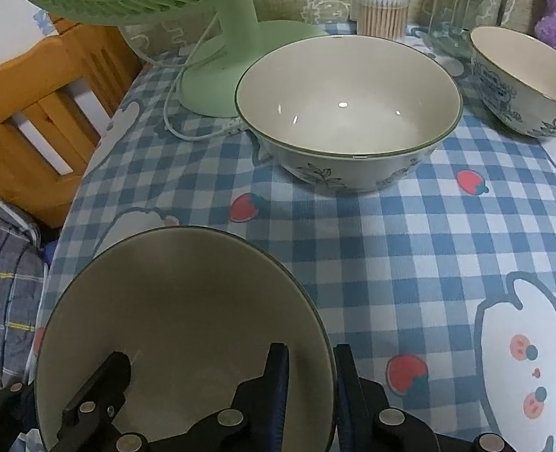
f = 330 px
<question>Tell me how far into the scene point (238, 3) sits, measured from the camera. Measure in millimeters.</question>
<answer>~239 mm</answer>
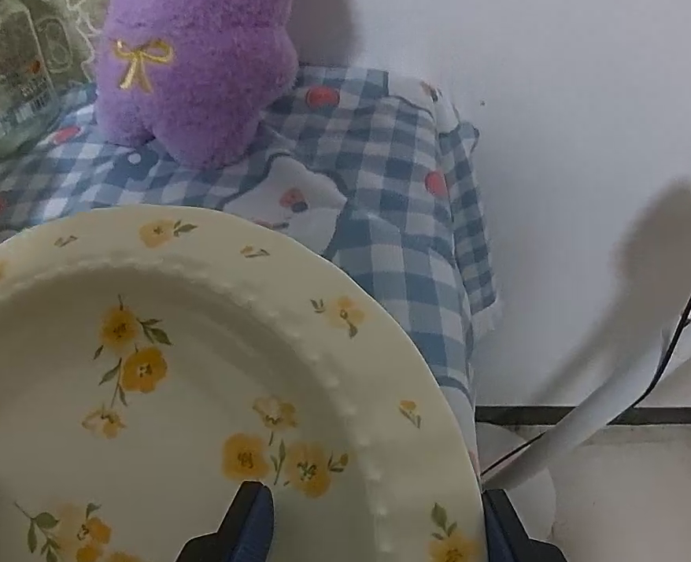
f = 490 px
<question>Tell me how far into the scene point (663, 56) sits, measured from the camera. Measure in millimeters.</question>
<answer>~305 mm</answer>
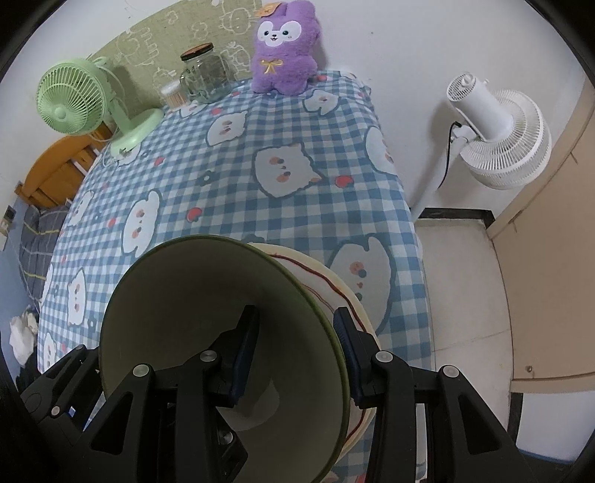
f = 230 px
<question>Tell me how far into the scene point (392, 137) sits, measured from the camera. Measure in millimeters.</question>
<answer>~588 mm</answer>
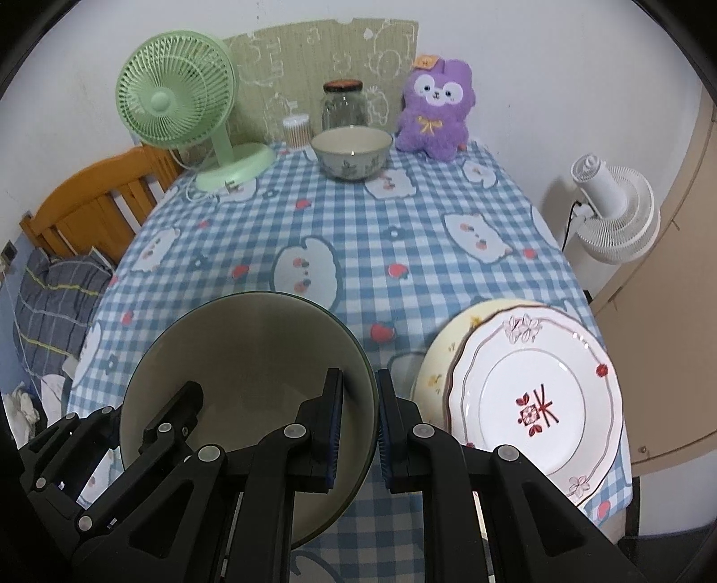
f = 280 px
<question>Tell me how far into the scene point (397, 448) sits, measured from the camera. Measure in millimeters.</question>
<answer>~71 mm</answer>
